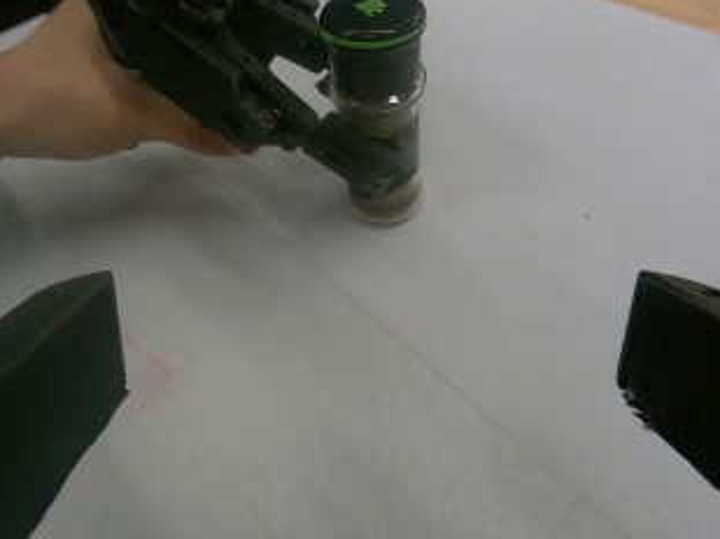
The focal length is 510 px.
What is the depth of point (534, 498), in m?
0.184
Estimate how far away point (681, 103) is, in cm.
28.8
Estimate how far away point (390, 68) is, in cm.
19.0
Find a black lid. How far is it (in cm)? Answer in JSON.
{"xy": [373, 19], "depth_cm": 18.4}
